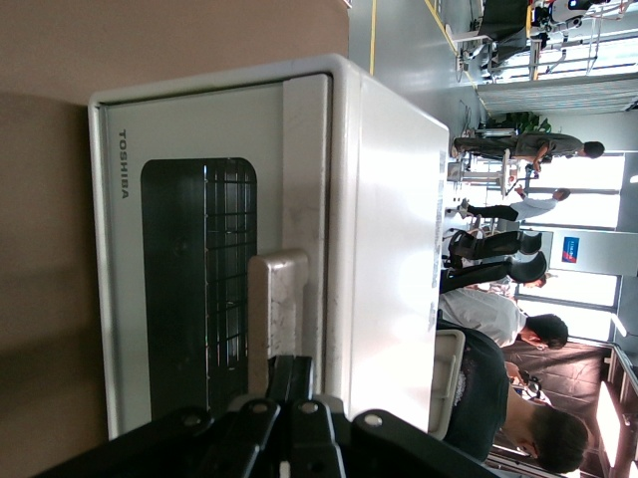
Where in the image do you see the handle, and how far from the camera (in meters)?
[273, 320], 0.153 meters

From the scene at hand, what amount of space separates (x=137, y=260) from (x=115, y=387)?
98 mm

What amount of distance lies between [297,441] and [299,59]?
0.143m

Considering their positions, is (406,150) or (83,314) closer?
(406,150)

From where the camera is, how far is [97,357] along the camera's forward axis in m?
0.287

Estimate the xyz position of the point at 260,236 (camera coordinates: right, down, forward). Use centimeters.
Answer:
(-3.0, -0.2, 18.4)

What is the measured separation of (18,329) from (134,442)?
0.209 m

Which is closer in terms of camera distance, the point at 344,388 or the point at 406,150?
the point at 344,388

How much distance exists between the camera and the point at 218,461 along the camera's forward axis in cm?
7.8

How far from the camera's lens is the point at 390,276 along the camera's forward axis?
0.728 ft

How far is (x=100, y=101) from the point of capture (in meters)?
0.233

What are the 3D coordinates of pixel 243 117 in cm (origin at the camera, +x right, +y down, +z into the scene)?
(-3.8, -5.8, 18.2)

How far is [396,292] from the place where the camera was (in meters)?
0.234

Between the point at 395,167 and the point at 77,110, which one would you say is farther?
the point at 77,110

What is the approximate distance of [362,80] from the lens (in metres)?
0.165

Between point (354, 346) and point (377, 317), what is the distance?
0.099 feet

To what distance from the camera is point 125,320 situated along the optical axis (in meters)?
0.261

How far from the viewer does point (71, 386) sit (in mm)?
272
